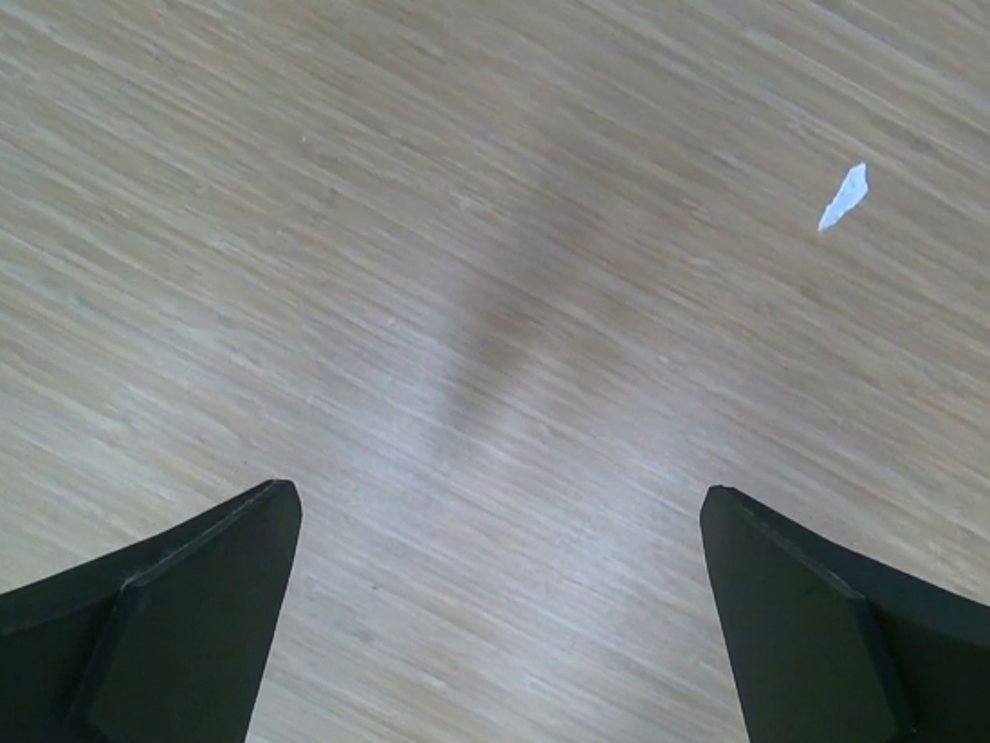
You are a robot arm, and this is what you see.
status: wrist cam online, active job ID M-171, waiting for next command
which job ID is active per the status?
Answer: The active job ID is M-171.
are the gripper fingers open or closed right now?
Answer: The gripper fingers are open.
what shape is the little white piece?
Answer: Thin, pointed sliver
Tell me the gap between the fingertips and the small white scrap seen at (x=844, y=195). Use cm. Leave out the unit.
Answer: 21.3
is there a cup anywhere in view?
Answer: No, no cup.
